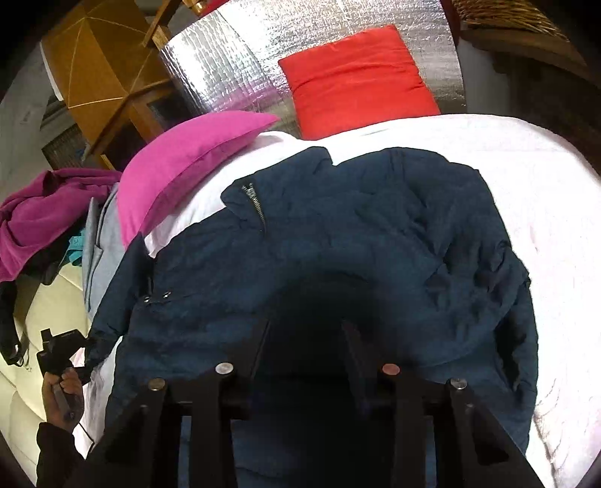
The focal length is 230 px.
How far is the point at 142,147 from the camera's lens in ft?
2.078

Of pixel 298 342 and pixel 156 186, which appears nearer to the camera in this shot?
pixel 298 342

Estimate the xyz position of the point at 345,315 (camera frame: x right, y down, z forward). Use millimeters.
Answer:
(28, 35, 151)

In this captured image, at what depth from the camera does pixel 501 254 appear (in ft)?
0.364

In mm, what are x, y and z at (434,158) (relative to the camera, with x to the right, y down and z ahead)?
(150, -120, 214)

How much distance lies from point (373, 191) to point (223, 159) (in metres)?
0.341

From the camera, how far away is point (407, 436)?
1.75 inches

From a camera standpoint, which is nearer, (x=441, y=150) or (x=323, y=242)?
(x=323, y=242)

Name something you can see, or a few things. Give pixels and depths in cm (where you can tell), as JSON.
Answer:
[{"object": "dark navy jacket", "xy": [338, 244], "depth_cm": 19.9}, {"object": "red pillow", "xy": [357, 82], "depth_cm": 46.9}, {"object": "silver foil panel", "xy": [233, 67]}, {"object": "pale pink fleecy blanket", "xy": [544, 225]}]

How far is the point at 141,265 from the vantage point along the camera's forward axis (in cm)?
30.7

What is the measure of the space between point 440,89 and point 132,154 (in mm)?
1170

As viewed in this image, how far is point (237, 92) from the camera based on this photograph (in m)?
0.658

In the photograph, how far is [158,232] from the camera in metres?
0.495

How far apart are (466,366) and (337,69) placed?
28.45 inches

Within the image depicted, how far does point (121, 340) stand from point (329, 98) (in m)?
0.707

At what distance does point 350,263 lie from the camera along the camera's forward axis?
0.180 m

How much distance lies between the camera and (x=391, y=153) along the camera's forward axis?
24.6 centimetres

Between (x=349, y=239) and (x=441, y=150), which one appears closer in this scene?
(x=349, y=239)
